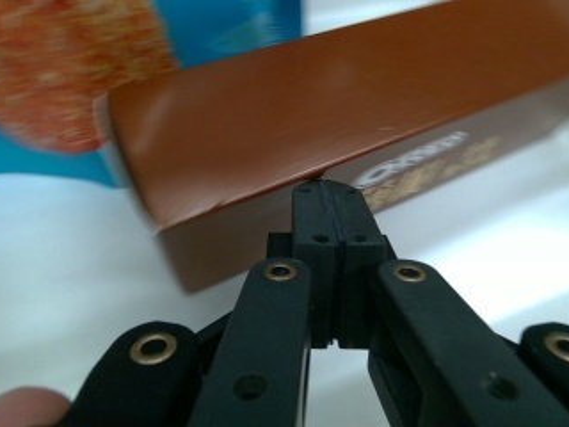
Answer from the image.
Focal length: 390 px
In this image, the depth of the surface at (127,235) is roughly 15.0 centimeters.
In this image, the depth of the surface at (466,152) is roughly 13.9 centimeters.
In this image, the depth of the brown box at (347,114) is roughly 11.0 centimeters.
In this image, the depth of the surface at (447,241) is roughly 15.3 centimeters.
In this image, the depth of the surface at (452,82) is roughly 11.9 centimeters.
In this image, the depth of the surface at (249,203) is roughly 9.0 centimeters.
